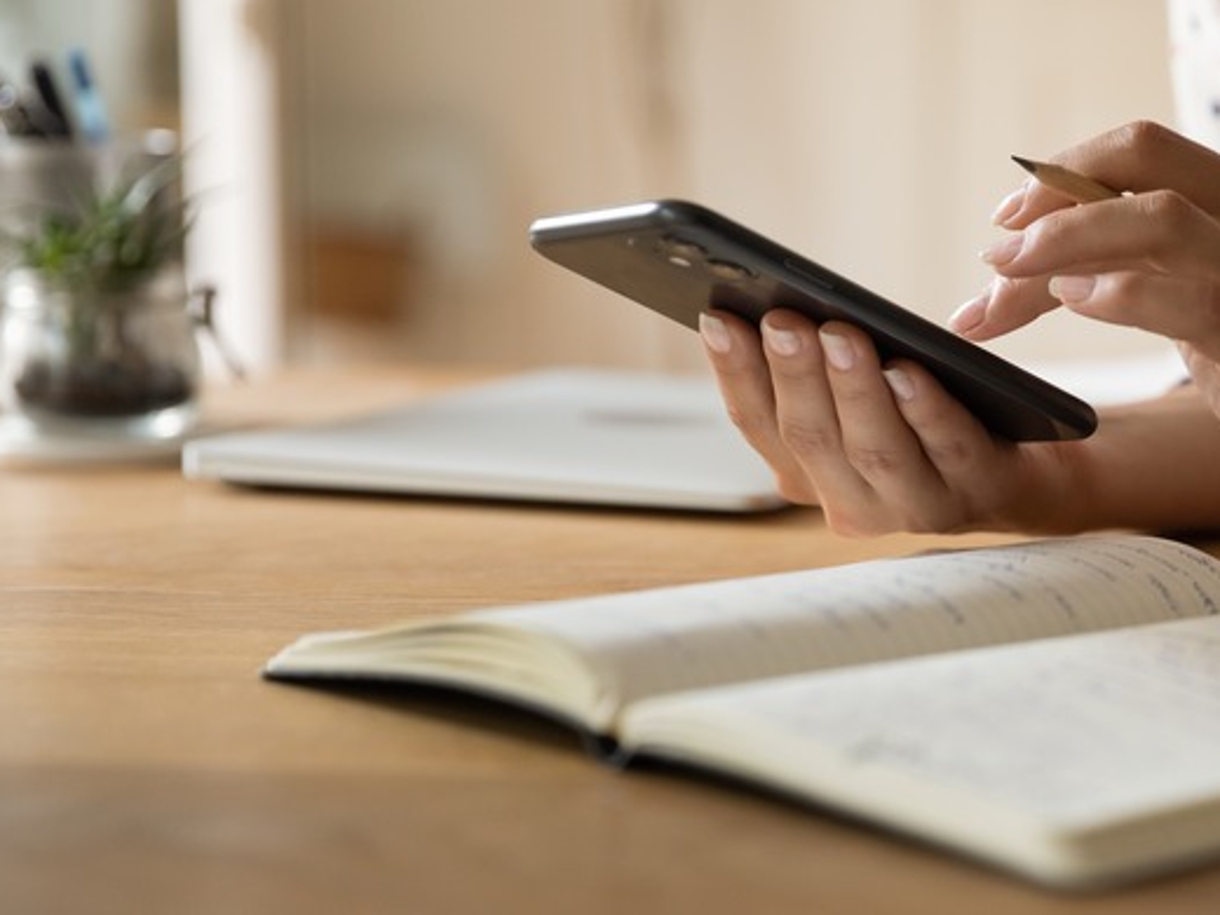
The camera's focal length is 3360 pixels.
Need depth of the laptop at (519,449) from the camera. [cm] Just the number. 114.2
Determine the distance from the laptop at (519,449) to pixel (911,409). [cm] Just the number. 25.8
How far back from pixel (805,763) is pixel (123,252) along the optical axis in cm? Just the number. 52.4
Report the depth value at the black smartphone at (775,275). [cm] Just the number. 87.1
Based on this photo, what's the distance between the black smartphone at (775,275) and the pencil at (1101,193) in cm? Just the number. 8.8
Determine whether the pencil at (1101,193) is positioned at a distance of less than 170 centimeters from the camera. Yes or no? Yes.
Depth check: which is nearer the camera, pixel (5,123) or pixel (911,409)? pixel (911,409)
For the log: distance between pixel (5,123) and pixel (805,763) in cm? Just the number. 69.0
